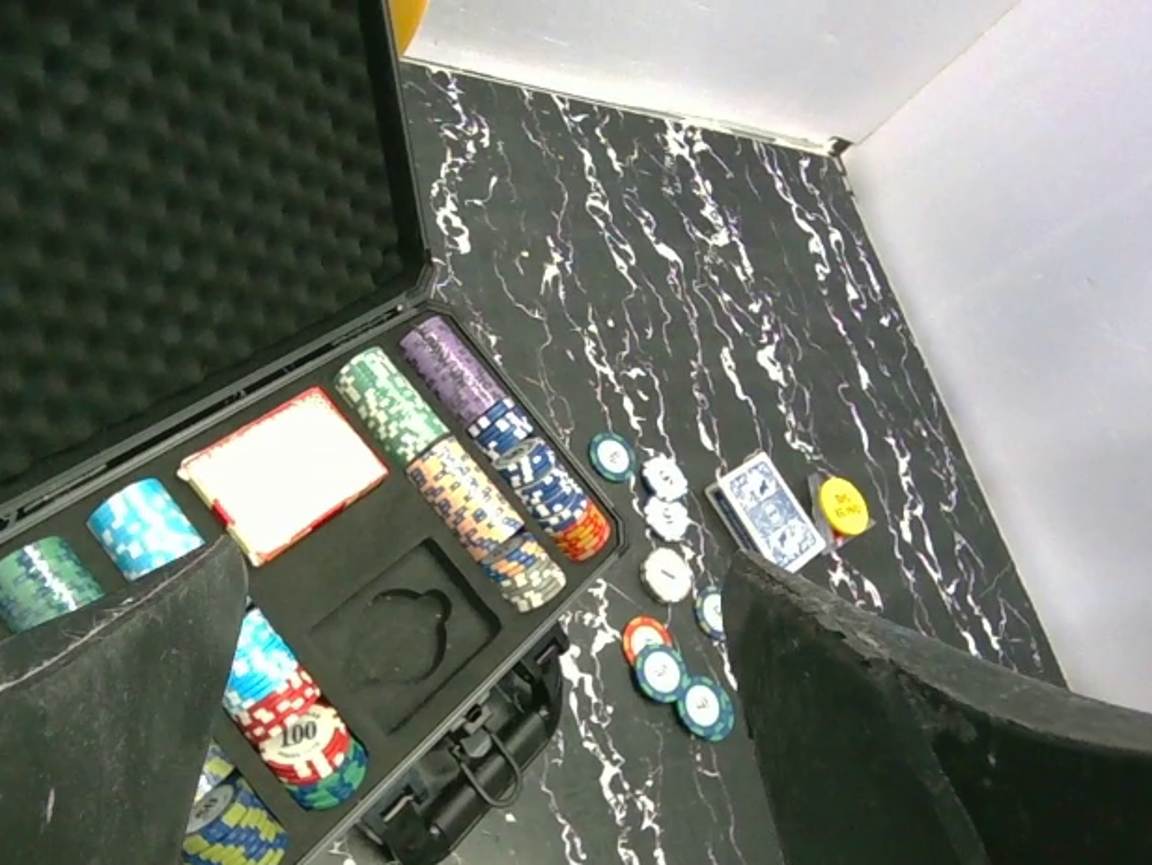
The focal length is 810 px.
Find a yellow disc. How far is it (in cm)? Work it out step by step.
Location: (842, 503)
Opposite edges: (830, 479), (857, 534)
Size in pixels = √((857 - 830)² + (534 - 479)²) = 61 px
True size ≈ 5.1 cm
Distance from the camera = focal length × true size / size in pixels = 810 × 5.1 / 61 = 67.7 cm
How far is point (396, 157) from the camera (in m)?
0.490
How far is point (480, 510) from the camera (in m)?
0.460
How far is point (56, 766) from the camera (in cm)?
8.6
